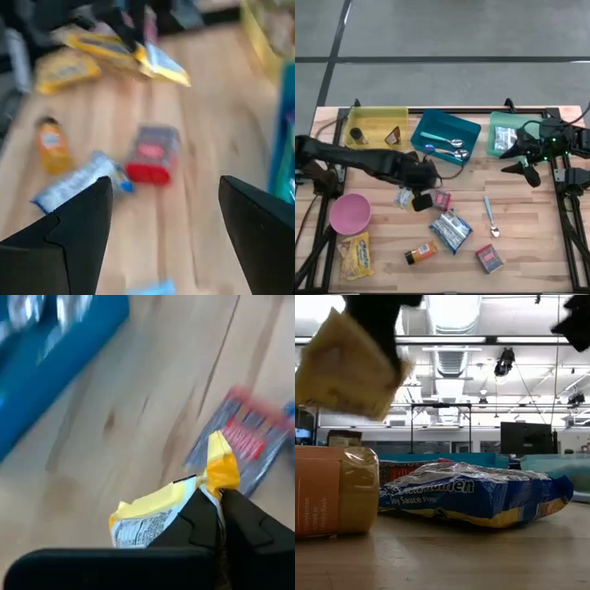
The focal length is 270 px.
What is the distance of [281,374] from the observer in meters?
0.250

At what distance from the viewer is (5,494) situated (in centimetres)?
29.2

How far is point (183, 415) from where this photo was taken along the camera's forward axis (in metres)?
0.265

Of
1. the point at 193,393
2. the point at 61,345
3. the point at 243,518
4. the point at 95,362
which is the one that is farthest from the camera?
the point at 95,362

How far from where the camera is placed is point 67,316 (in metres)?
0.283

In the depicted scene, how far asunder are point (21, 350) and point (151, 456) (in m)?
0.179

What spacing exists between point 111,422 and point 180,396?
75 mm

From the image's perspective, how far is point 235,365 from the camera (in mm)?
260

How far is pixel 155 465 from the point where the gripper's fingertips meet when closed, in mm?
161

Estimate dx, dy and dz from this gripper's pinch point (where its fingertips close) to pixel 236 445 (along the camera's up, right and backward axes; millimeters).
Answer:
(18, 46, -105)

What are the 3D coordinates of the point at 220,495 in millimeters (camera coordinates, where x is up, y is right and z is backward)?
(-18, 25, -88)

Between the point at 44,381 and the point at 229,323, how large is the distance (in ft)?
0.622

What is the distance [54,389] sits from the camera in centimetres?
27.7

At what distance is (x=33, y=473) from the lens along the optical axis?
28.9 cm

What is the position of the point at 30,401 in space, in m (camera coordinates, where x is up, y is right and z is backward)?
(0.037, -0.106, -0.264)

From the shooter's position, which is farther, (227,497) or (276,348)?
(276,348)

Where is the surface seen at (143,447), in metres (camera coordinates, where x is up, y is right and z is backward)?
(-0.005, -0.003, -0.270)

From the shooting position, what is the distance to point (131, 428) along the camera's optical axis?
274mm

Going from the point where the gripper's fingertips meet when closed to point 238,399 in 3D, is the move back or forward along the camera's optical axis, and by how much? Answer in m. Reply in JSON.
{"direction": "forward", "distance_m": 0.107}

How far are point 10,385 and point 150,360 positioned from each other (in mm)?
149

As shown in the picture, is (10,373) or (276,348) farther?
(10,373)

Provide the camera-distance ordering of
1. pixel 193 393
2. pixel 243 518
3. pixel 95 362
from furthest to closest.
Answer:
pixel 95 362
pixel 193 393
pixel 243 518

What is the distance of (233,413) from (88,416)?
0.149 metres

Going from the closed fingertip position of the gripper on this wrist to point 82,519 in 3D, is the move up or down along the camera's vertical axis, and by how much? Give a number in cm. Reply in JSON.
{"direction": "down", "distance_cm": 5.7}

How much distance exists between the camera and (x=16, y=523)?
28.7cm

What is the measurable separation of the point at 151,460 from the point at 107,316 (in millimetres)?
141
